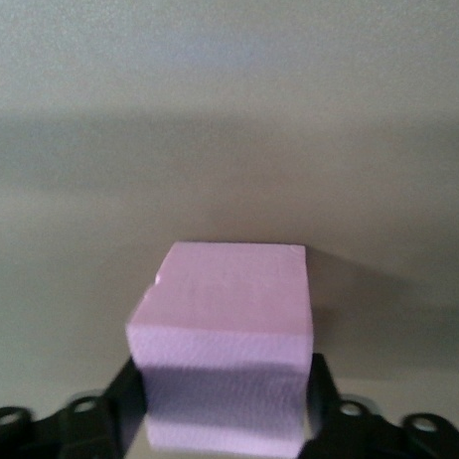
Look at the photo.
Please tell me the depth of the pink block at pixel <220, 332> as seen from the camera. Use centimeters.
~11.8 cm
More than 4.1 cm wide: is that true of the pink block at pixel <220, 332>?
yes
